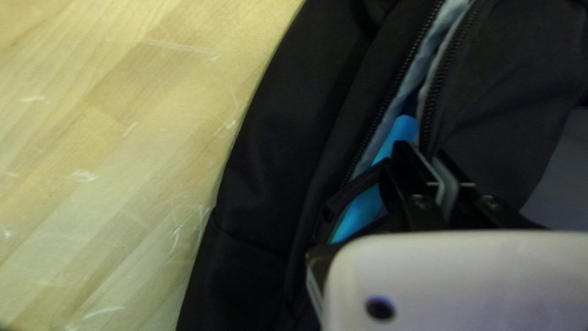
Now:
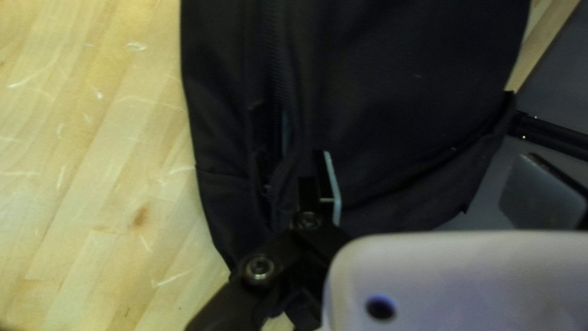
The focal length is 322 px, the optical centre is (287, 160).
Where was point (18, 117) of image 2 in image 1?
out of view
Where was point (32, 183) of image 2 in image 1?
out of view
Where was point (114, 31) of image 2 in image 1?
[59, 160]
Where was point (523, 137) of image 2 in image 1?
hidden
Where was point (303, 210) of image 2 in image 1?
on the gripper
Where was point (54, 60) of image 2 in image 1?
out of view
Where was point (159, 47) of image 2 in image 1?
[117, 180]
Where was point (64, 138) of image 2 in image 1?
out of view
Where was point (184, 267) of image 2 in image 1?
out of view
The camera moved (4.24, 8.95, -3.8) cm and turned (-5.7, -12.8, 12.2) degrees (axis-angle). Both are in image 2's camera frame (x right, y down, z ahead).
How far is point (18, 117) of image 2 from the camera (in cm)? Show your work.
Match in image 1: out of view, so can't triangulate
Depth by eye ~ 21.0 cm
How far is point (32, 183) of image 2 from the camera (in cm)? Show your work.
Match in image 1: out of view, so can't triangulate
Depth by eye ~ 23.0 cm
